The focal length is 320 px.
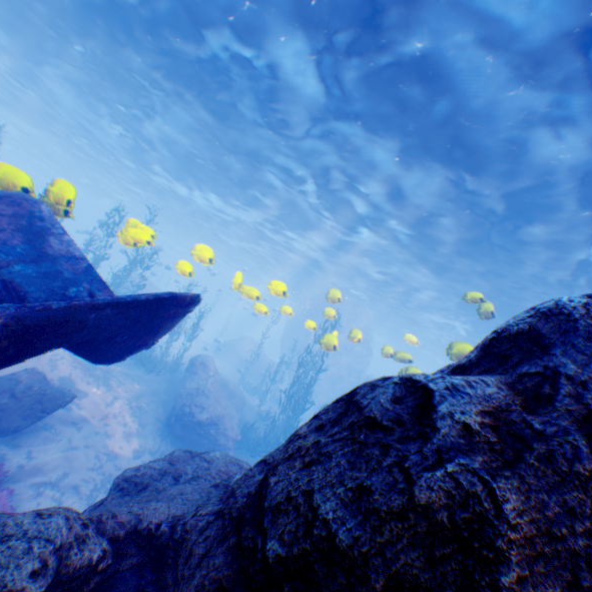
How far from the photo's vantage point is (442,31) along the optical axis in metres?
7.74

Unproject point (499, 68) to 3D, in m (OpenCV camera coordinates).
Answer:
(5.17, -5.78, 7.94)

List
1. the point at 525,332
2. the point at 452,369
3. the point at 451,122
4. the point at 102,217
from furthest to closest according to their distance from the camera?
1. the point at 102,217
2. the point at 451,122
3. the point at 452,369
4. the point at 525,332

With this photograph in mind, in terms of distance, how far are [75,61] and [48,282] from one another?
755 inches

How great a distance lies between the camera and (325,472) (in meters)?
1.45

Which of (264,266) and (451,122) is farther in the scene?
(264,266)

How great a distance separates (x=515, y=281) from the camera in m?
17.3

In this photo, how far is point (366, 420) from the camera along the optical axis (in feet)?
5.16

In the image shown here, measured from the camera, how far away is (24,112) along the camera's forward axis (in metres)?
28.0

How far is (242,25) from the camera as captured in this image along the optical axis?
1011 cm

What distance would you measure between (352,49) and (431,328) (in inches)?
1157

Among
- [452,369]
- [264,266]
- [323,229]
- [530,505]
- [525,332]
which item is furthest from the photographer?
[264,266]

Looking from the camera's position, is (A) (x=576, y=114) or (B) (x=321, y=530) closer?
(B) (x=321, y=530)

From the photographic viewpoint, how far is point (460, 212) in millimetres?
13937

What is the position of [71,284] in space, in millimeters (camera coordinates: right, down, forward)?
(-3031, -156, 4370)

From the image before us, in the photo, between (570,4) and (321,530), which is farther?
(570,4)

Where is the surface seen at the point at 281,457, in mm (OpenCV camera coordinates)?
(-78, 920, 1860)

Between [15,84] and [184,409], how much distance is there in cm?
2683

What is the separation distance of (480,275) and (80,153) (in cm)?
3731

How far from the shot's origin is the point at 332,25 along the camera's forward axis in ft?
29.0

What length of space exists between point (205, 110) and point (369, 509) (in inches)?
704

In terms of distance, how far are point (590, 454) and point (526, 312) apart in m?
0.87

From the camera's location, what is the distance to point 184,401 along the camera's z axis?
50.3ft
